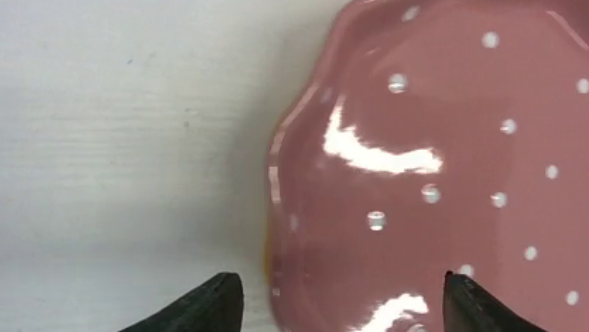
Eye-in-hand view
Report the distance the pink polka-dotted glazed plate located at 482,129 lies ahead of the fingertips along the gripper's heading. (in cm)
Close to 8.1 cm.
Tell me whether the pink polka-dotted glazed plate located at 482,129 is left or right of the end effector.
Right, I think.
